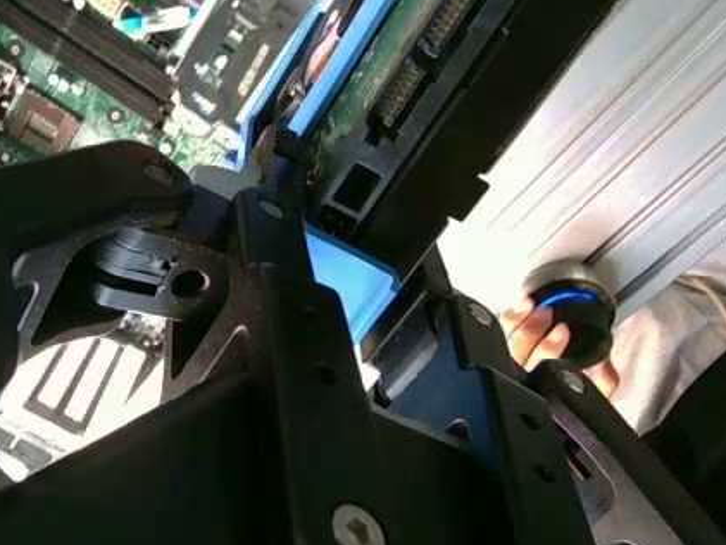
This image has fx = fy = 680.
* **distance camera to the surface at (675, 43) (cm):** 42.5
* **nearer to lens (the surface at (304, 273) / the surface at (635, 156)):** surface at (304, 273)
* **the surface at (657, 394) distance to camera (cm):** 79.4
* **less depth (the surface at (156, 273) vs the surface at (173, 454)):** surface at (173, 454)
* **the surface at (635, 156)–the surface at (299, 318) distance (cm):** 42.7
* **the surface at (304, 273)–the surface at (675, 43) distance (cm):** 40.1
